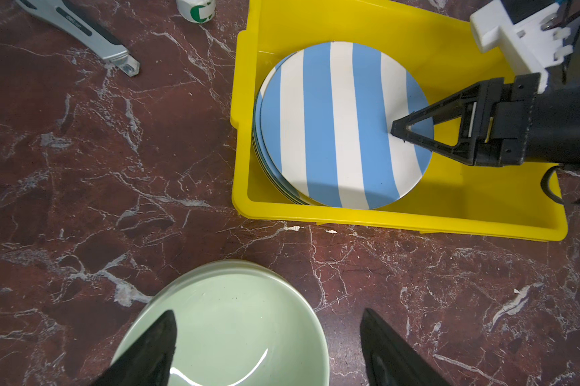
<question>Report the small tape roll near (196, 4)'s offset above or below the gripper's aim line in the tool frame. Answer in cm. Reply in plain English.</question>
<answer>For the arm to point straight at the small tape roll near (196, 4), its up/down shift in gripper coordinates is 16.0 centimeters up.</answer>
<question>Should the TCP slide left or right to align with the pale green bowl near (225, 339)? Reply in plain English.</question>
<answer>To reach the pale green bowl near (225, 339), the hand has to go left.</answer>
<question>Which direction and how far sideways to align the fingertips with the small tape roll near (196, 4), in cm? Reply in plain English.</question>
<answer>To be in line with the small tape roll near (196, 4), the fingertips should slide 9.1 centimeters to the left.</answer>
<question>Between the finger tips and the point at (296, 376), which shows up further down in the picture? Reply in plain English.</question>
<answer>The point at (296, 376) is further down in the picture.</answer>
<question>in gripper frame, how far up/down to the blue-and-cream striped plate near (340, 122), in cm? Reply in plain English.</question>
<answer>The up/down move of the end effector in its own frame that lines it up with the blue-and-cream striped plate near (340, 122) is 3.6 centimeters up.</answer>
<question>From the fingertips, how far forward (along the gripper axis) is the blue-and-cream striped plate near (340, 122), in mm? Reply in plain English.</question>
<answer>The forward distance from the fingertips along the gripper's pointing direction to the blue-and-cream striped plate near (340, 122) is 211 millimeters.</answer>
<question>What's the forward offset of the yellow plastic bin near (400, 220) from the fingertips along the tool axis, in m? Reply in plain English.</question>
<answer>The axial distance from the jaws to the yellow plastic bin near (400, 220) is 0.114 meters.</answer>
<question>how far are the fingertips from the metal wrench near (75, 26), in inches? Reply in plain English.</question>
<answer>The Euclidean distance from the gripper fingertips to the metal wrench near (75, 26) is 14.8 inches.</answer>
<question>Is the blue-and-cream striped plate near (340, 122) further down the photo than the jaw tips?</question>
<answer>No.</answer>
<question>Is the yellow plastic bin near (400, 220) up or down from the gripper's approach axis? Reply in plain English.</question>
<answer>For pointing at the yellow plastic bin near (400, 220), the required vertical shift in the gripper's frame is down.</answer>
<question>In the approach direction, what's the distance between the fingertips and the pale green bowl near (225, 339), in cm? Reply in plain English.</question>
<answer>Ignoring sideways offset, the pale green bowl near (225, 339) is ahead of the fingertips along the gripper's pointing direction by 7.2 centimeters.</answer>
